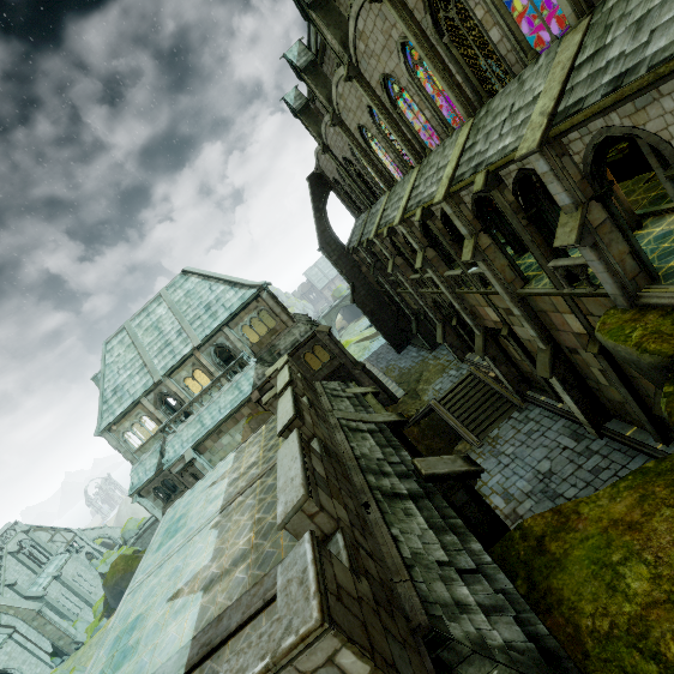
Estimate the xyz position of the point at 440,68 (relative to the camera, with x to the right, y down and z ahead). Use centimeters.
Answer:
(416, -1084, 1629)

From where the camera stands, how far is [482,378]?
27.9 meters

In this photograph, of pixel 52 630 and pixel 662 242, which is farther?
pixel 52 630

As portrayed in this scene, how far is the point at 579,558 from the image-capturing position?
18.9 feet

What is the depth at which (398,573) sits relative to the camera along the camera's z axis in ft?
19.0

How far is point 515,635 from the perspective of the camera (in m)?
5.08

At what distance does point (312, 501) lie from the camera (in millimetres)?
5470

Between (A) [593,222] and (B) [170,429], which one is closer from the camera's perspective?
(A) [593,222]

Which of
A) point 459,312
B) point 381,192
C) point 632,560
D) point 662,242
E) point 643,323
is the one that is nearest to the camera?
point 632,560

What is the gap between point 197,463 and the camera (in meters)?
28.8

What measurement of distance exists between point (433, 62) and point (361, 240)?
17779 millimetres

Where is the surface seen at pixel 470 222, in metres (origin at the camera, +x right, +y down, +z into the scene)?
(5.71, -4.90, 17.07)

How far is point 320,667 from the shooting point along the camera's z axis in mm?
3343

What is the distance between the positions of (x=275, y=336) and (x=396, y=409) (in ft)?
38.7

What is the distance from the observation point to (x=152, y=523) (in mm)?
53088

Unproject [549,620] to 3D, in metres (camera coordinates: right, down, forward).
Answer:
(3.04, 4.07, 5.49)

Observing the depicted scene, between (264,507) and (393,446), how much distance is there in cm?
410

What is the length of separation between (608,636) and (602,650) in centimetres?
18

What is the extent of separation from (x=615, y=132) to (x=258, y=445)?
1484 centimetres

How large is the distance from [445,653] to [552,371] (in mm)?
16359

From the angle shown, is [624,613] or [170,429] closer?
[624,613]

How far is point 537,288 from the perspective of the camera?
16562 mm

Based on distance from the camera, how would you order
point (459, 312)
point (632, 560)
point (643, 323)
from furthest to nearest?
point (459, 312), point (643, 323), point (632, 560)
